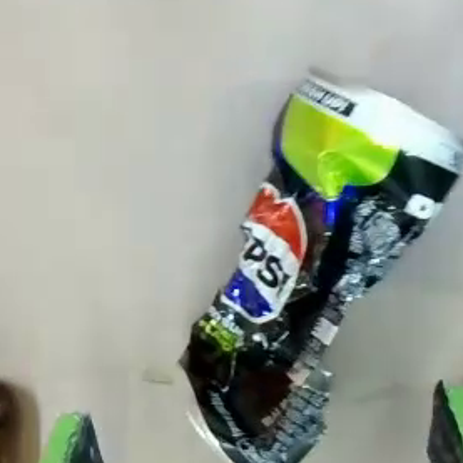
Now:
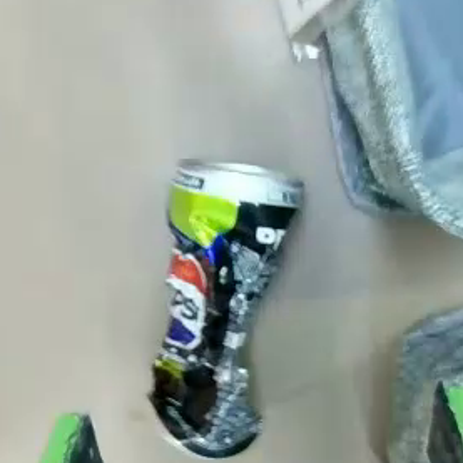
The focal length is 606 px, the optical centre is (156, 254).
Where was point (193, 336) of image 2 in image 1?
[267, 309]
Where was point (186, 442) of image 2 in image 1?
[228, 447]
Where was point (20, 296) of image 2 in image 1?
[40, 197]
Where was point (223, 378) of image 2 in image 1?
[301, 379]
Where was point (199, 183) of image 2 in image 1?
[347, 107]
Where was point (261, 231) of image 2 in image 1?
[418, 200]
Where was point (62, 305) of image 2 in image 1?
[93, 220]
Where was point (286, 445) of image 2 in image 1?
[336, 456]
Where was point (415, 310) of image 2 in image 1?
out of view
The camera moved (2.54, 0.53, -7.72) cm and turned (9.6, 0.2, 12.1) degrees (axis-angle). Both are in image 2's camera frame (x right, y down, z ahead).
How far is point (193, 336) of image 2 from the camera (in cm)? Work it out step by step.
Match in image 1: (267, 309)
Lens distortion: small
Without the rotation = (267, 309) rotated by (-9.6, -0.2, -12.1) degrees = (288, 388)
Disparity in x = 288 - 193 = 95 px
Pixels from centre = 288 - 156 = 132 px
Depth = (focal length * move right - pixels from centre * move ahead) / disparity = (606 * 2.54 - 132 * (-7.72)) / 95 = (1539.24 - (-1019.04)) / 95 = 2558.28 / 95 = 26.9 cm
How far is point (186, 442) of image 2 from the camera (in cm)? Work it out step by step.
Match in image 1: (228, 447)
Lens distortion: too large to triangulate
Depth ≈ 24.4 cm
